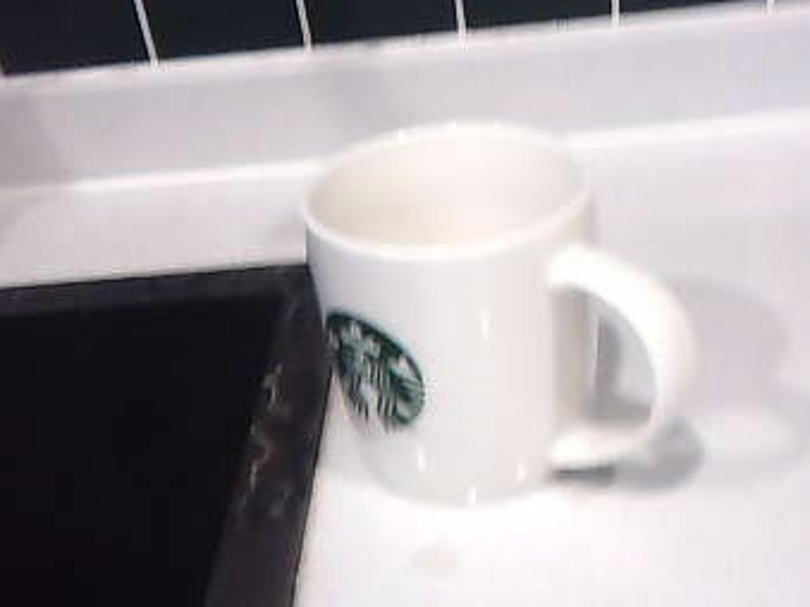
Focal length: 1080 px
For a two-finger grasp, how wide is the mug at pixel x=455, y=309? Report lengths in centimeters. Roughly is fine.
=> ~9 centimeters.
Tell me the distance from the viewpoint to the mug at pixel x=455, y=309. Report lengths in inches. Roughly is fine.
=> ~11 inches.
